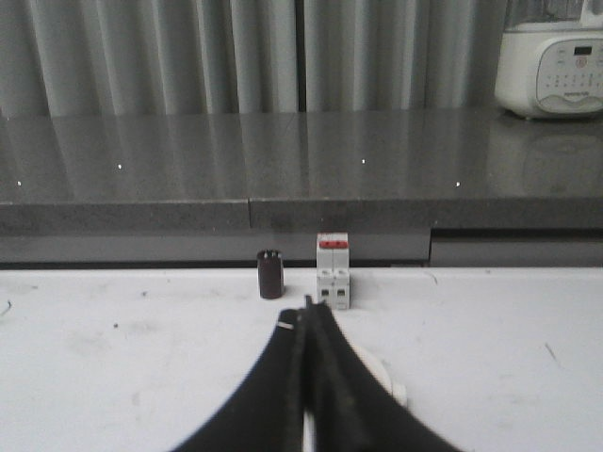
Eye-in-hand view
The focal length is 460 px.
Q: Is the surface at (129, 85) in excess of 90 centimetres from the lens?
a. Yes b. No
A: a
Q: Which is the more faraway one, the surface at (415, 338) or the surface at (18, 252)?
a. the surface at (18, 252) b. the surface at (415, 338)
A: a
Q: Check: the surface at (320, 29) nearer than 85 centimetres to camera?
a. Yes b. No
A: b
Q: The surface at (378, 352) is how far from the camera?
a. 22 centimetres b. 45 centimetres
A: b
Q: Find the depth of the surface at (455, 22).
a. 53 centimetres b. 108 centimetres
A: b
